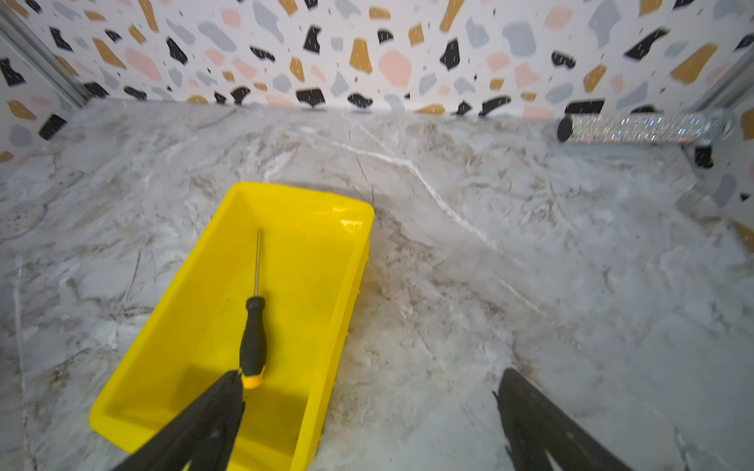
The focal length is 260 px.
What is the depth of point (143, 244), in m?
0.369
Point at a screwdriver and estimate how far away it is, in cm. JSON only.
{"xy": [255, 339], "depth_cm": 27.4}
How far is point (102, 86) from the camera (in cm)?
56.6
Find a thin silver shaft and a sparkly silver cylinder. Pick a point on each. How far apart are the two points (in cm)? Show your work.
Thin silver shaft: pixel (260, 228), depth ≈ 36.0 cm
Sparkly silver cylinder: pixel (640, 128), depth ≈ 38.4 cm
Gap across the image ≈ 56.1 cm
Depth gap = 38.4 - 36.0 = 2.4 cm
Distance = √(gap across the image² + depth gap²) = √(56.1² + 2.4²) = 56.2 cm
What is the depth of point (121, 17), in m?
0.450
